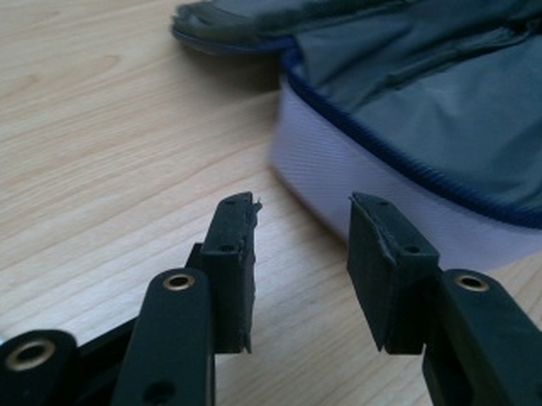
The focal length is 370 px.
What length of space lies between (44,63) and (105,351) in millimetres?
189

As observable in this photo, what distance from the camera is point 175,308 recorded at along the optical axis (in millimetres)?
63

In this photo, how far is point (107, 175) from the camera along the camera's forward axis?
154 millimetres

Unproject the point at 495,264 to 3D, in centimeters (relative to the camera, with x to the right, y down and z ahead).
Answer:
(8.2, 2.3, 13.5)

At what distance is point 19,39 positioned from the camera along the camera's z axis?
206 mm

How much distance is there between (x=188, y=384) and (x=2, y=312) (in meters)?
0.104

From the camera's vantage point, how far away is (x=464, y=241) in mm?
128

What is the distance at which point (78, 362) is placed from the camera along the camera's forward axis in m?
0.059

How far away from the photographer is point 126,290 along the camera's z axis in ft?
0.411

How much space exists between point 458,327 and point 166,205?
0.114 metres

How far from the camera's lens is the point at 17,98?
17.7 cm

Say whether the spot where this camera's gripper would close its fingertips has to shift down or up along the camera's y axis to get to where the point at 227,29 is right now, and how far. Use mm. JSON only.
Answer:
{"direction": "up", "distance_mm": 90}

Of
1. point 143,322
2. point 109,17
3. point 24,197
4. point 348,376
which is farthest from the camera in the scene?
point 109,17

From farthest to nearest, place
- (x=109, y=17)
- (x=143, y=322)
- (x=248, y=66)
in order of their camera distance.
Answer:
(x=109, y=17), (x=248, y=66), (x=143, y=322)

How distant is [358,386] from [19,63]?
0.223 m

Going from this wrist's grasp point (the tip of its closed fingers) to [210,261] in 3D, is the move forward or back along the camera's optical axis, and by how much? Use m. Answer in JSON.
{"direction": "back", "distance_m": 0.040}

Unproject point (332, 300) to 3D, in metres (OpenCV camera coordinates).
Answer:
(0.021, 0.034, 0.128)

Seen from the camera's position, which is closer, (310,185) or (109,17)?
(310,185)

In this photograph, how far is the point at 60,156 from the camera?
0.158 meters

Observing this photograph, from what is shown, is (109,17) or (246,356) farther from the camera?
(109,17)

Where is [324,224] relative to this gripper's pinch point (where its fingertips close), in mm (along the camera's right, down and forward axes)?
(13, 1, 30)

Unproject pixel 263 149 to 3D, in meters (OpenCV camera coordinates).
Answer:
(-0.004, -0.024, 0.168)

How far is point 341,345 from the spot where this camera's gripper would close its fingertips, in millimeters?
42

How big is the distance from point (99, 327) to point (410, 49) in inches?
7.99

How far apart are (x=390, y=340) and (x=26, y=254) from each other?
0.125 metres

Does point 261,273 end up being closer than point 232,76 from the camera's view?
Yes

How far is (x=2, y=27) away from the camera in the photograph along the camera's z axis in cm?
21.2
